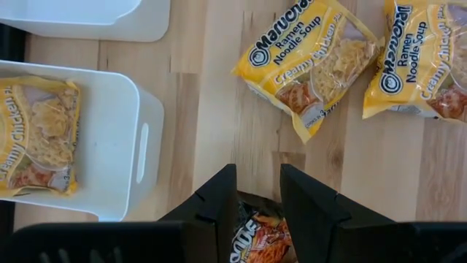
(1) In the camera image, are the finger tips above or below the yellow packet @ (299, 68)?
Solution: In the camera image, the finger tips are below the yellow packet @ (299, 68).
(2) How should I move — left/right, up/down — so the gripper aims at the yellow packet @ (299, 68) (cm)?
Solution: The move is 5.5 centimetres right and 3.6 centimetres up.
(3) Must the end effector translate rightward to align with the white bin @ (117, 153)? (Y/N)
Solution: N
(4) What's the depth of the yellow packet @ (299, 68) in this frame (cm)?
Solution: Somewhere near 24.2 centimetres.
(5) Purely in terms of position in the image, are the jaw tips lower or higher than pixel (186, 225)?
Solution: In the image, the jaw tips appear higher than pixel (186, 225).
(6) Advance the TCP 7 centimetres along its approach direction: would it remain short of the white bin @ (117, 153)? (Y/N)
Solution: Y
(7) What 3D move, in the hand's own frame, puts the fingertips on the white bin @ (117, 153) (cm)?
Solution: In the gripper's frame, the offset from the fingertips to the white bin @ (117, 153) is 15.4 centimetres left, 6.4 centimetres down and 16.4 centimetres forward.
